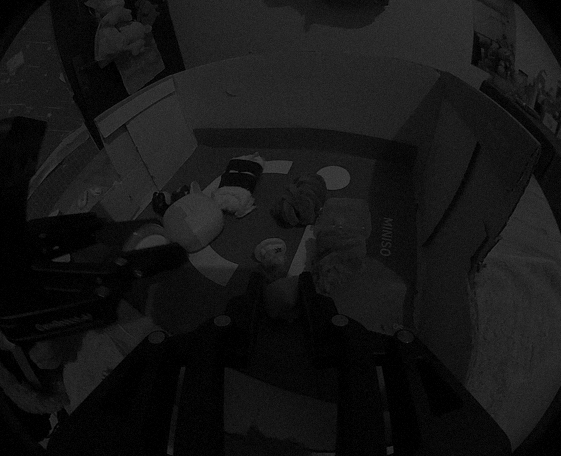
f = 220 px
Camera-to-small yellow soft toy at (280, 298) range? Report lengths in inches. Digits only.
4.2
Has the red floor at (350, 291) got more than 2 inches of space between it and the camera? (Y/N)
Y
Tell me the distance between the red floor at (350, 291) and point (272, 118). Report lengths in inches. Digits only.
6.9
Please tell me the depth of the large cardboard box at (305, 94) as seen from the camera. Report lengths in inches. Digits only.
6.8
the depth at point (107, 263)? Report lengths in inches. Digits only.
3.5
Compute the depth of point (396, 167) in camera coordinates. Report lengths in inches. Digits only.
7.1
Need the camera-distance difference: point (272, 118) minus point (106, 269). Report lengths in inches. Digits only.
4.6
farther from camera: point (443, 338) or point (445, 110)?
point (445, 110)
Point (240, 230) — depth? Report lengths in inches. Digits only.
6.5
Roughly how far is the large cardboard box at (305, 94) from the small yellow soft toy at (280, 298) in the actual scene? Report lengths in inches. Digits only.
6.7
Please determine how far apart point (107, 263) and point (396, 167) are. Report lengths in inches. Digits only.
9.3
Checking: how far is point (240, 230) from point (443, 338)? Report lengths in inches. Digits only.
6.0
